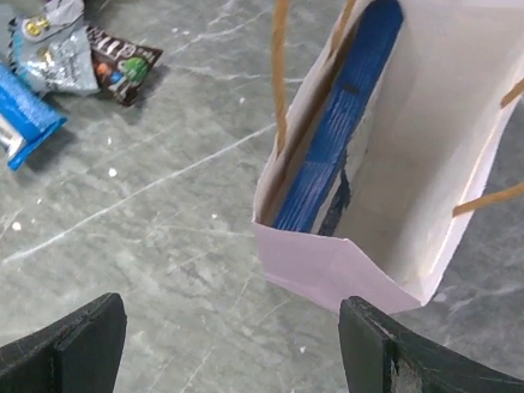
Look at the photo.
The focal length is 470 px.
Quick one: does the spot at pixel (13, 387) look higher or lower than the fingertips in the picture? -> lower
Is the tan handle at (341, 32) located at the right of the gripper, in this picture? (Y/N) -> Y
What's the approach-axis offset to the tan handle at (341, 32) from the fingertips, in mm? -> approx. 135 mm
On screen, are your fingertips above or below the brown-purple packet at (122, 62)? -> below
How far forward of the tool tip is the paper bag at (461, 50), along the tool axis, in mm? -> approx. 152 mm
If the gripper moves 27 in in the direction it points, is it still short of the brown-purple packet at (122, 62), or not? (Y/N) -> N
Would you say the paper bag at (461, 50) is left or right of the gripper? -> right
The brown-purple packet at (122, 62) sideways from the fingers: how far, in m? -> 0.106 m left
